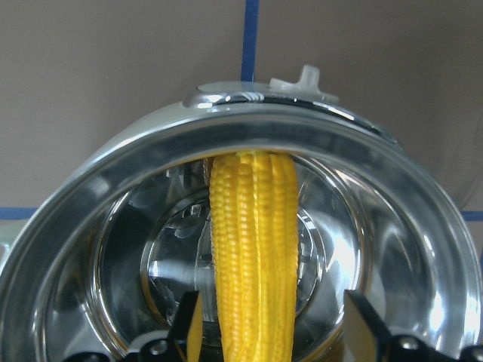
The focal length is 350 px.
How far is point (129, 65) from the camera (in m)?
0.255
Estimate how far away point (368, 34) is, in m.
0.272
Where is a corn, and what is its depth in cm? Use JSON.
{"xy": [253, 197], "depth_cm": 19.4}
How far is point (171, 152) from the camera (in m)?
0.146
